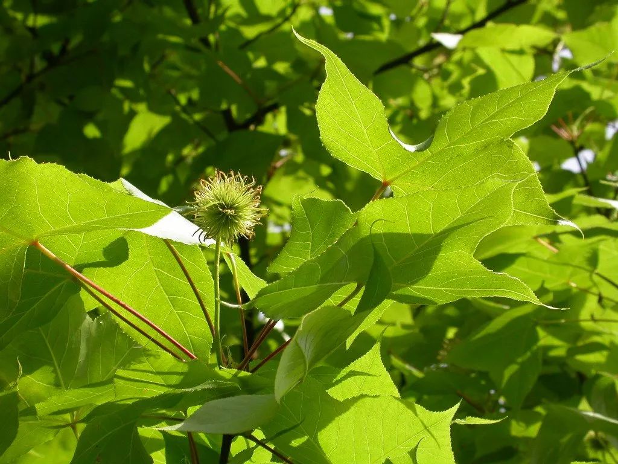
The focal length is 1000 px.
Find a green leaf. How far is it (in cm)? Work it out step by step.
Location: (409, 253)
Endpoints: (256, 298), (508, 221)
Span in pixels = √((508 − 256)² + (298 − 221)²) = 264 px
True span ≈ 8.1 cm
Depth = focal length × true span ÷ span in pixels = 1000 × 8.1 ÷ 264 = 30.7 cm
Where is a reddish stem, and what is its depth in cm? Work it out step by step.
Location: (111, 297)
Endpoints: (32, 242), (197, 357)
Span in pixels = √((197 − 32)² + (357 − 242)²) = 201 px
True span ≈ 7.0 cm
Depth = focal length × true span ÷ span in pixels = 1000 × 7.0 ÷ 201 = 34.8 cm
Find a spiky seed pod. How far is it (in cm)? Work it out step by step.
Location: (227, 206)
Endpoints: (212, 237), (242, 176)
Span in pixels = √((242 − 212)² + (237 − 176)²) = 68 px
True span ≈ 2.6 cm
Depth = focal length × true span ÷ span in pixels = 1000 × 2.6 ÷ 68 = 38.2 cm
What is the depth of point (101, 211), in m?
0.32
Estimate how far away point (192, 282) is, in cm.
36.5
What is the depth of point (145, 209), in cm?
31.2
